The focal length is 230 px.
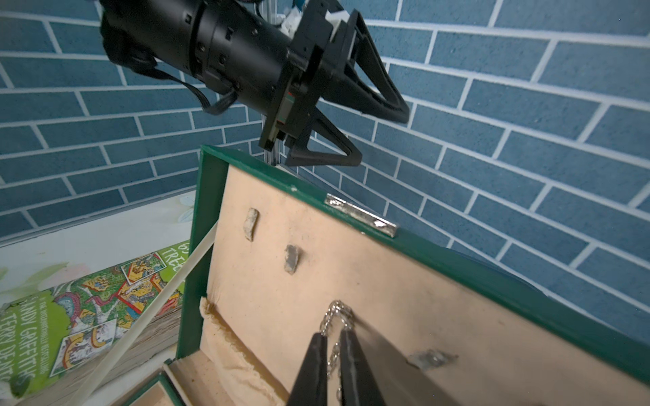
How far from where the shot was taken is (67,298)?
0.792 ft

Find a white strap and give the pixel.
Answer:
(158,298)

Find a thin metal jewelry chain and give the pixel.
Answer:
(337, 312)

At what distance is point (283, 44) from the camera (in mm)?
152

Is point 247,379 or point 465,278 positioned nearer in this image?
point 465,278

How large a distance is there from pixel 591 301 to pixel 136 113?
738 mm

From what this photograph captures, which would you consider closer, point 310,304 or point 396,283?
point 396,283

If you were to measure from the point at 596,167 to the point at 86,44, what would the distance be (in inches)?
26.86

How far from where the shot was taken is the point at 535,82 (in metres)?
0.246

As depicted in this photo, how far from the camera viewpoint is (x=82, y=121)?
0.377 meters

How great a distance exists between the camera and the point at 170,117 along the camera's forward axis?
46.0cm

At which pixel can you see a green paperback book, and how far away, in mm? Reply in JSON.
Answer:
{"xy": [88, 301], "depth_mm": 242}

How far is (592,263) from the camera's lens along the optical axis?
0.261 metres

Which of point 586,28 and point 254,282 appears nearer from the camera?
point 254,282

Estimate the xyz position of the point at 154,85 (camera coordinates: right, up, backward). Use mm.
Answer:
(-322, 215, -420)

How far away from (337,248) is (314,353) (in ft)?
0.149

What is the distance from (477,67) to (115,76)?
1.808 feet

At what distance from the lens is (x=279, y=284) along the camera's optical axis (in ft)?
0.449

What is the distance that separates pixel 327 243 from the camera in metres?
0.116

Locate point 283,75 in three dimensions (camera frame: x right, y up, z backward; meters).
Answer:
(-0.028, 0.080, -0.144)
